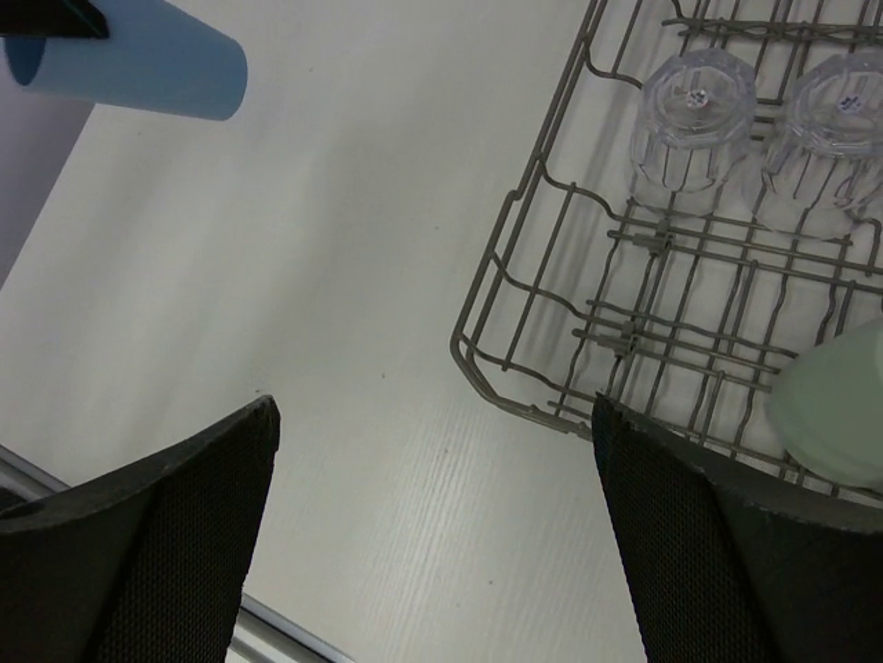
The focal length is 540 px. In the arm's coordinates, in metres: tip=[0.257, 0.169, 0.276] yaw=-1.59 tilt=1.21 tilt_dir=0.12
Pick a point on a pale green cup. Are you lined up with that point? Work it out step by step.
Pale green cup: at (835, 408)
Spot straight below the gripper: (558, 471)
Offset right in the image ≈ 0.148 m
Offset up in the image ≈ 0.019 m
Image right, in the arm's axes = (cos(yaw), sin(yaw)) = (cos(-1.59), sin(-1.59)) = (-0.019, -1.000)
Image up, in the arm's axes = (-sin(yaw), cos(yaw)) = (1.000, -0.019)
Move = offset right · image right + offset up · image up = 0.148 · (-0.019, -1.000) + 0.019 · (1.000, -0.019) = (0.016, -0.148) m
New position = tip + move = (0.257, 0.169) + (0.016, -0.148) = (0.273, 0.021) m
Distance to move = √(0.016² + (-0.148)²) = 0.149 m
Lined up (within 0.02 m)? 0.149 ≥ 0.02, so no
